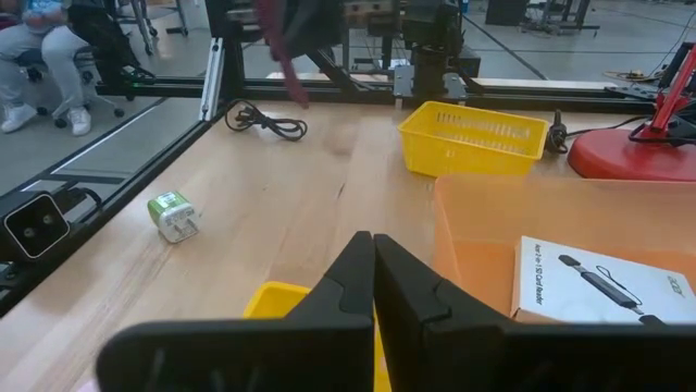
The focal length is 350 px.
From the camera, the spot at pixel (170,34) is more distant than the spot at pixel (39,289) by 4.263 meters.
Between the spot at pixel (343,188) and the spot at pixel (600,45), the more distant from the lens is the spot at pixel (600,45).
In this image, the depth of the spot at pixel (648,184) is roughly 0.293 meters.
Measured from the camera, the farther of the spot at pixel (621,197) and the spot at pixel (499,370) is the spot at pixel (621,197).
